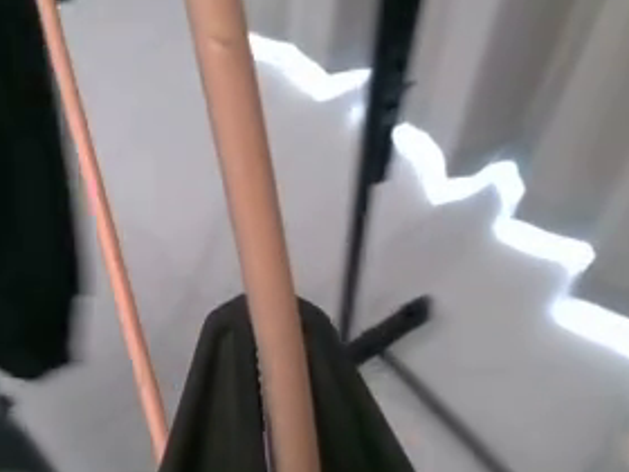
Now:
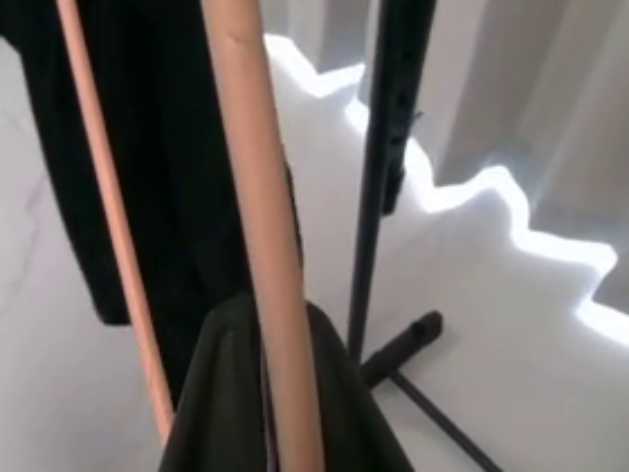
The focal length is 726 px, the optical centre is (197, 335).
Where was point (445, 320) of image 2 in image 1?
[434, 304]
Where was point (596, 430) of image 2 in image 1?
[571, 412]
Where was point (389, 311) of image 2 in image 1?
[380, 294]
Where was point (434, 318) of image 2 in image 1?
[424, 302]
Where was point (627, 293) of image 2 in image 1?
[603, 287]
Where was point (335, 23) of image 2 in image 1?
[345, 23]
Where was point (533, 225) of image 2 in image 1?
[516, 215]
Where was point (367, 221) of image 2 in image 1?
[360, 185]
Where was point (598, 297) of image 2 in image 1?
[577, 291]
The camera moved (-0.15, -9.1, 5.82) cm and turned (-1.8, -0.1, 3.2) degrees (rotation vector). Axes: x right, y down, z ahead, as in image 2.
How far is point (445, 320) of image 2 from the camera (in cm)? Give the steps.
In image 1: (434, 304)
Lens distortion: small
Without the rotation = (434, 304) rotated by (1.8, 0.1, -3.2) degrees = (433, 268)
Shift in y = 268 - 320 = -52 px
Pixels from centre = 268 - 335 = -67 px
Depth = (focal length × move down - pixels from centre × move ahead) / shift = (726 × (-9.1) - (-67) × 5.82) / (-52) = (-6606.6 - (-389.94)) / (-52) = -6216.66 / (-52) = 119.6 cm
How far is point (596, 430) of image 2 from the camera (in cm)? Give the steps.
In image 1: (571, 412)
Lens distortion: small
Without the rotation = (571, 412) rotated by (1.8, 0.1, -3.2) degrees = (575, 368)
Shift in y = 368 - 430 = -62 px
Pixels from centre = 368 - 335 = 33 px
Depth = (focal length × move down - pixels from centre × move ahead) / shift = (726 × (-9.1) - 33 × 5.82) / (-62) = (-6606.6 - 192.06) / (-62) = -6798.66 / (-62) = 109.7 cm
